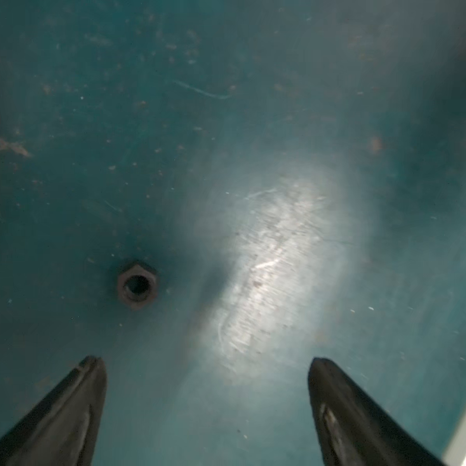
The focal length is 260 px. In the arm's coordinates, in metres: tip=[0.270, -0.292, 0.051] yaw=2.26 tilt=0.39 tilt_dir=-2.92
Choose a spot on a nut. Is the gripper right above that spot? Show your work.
Nut: pixel (138, 280)
Spot straight below the gripper: (194, 324)
Error right in the image ≈ -0.027 m
Error up in the image ≈ 0.024 m
Image right, in the arm's axes = (cos(yaw), sin(yaw)) = (cos(2.26), sin(2.26)) = (-0.636, 0.772)
Image up, in the arm's axes = (-sin(yaw), cos(yaw)) = (-0.772, -0.636)
Move = error right * image right + error up * image up = -0.027 * (-0.636, 0.772) + 0.024 * (-0.772, -0.636) = (-0.001, -0.036) m
Target = tip + move = (0.270, -0.292) + (-0.001, -0.036) = (0.269, -0.328) m
Length of the move = sqrt((-0.001)^2 + (-0.036)^2) = 0.036 m
Lined up (within 0.02 m)? 0.036 >= 0.02, so no
